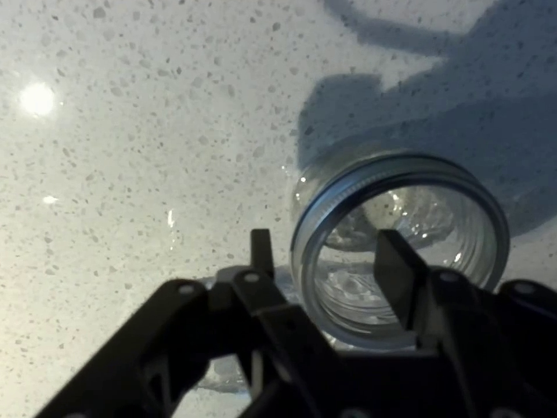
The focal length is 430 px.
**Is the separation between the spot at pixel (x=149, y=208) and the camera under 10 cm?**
Nope

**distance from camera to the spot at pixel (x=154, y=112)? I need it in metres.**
0.203 m

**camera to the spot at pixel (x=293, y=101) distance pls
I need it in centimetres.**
21.2 cm

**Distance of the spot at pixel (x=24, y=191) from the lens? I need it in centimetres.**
20.8 cm

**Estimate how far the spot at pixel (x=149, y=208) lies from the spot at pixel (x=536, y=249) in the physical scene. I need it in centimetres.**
23.6 cm

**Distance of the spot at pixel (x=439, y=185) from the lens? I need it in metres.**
0.164 m

